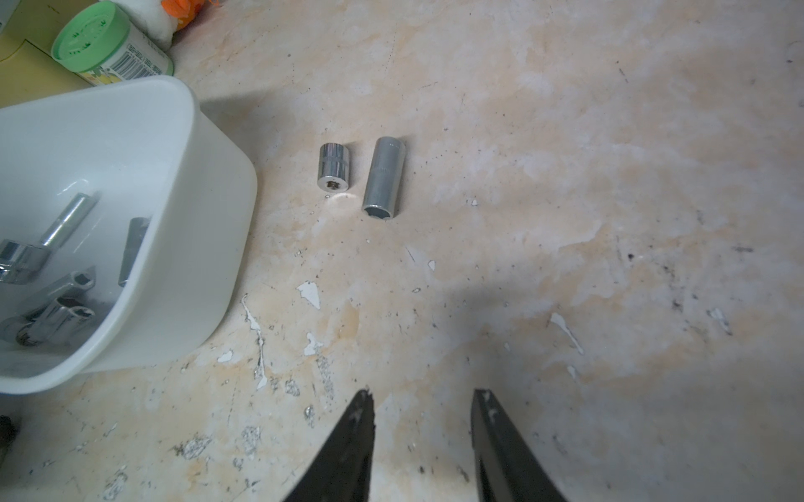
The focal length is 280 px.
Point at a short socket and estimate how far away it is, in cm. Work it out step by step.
Pixel: (333, 155)
Edges: (318, 167), (349, 168)
Apparent size = √((349 - 318)² + (168 - 167)²) = 31 px
Physical size ≈ 1.9 cm
Depth = focal length · physical size / apparent size = 280 · 1.9 / 31 = 17.2 cm
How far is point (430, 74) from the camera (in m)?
0.210
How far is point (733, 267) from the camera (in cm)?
13.1
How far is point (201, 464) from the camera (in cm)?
15.8
